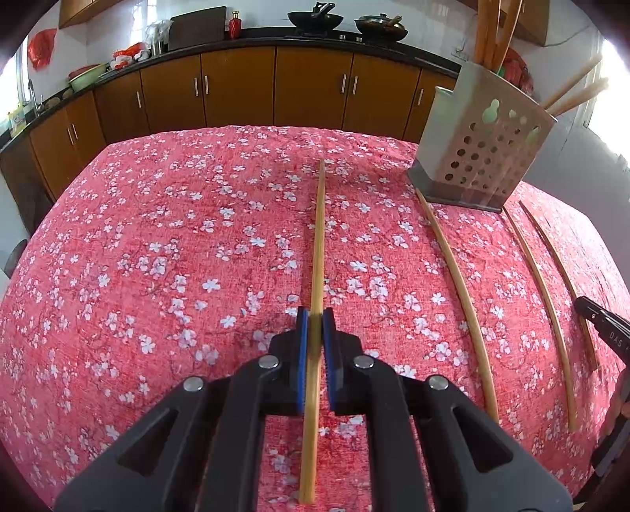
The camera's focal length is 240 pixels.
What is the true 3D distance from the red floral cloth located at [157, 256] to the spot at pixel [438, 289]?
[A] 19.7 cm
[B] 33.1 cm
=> [A] 19.7 cm
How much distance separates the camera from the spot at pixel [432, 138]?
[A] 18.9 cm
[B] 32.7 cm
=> [A] 18.9 cm
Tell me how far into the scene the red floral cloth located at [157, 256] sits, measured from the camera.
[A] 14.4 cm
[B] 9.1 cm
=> [A] 14.4 cm
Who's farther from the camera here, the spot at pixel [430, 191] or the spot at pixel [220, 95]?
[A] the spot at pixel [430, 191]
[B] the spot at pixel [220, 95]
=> [B] the spot at pixel [220, 95]
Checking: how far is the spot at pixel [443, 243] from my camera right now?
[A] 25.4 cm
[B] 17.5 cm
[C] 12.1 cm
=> [B] 17.5 cm
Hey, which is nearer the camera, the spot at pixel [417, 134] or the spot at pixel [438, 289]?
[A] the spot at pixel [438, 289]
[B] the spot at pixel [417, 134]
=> [A] the spot at pixel [438, 289]
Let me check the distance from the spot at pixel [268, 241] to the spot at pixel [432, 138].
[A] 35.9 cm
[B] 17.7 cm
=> [B] 17.7 cm
